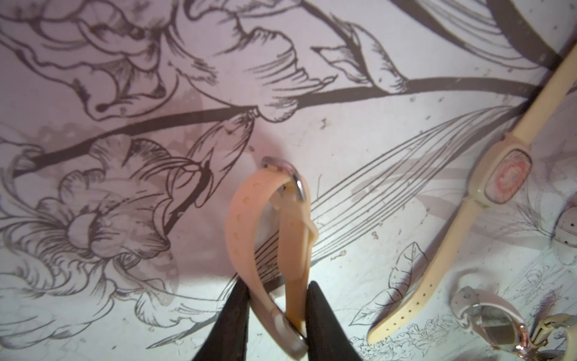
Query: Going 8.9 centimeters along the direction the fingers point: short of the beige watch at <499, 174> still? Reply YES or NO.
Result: NO
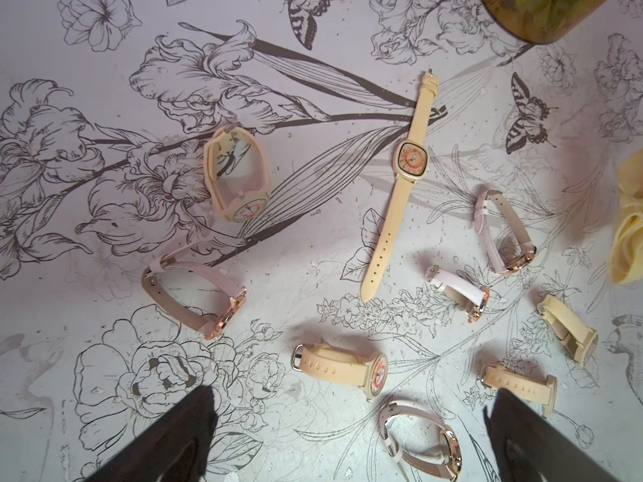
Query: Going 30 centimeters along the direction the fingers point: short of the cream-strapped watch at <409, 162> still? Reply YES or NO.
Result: NO
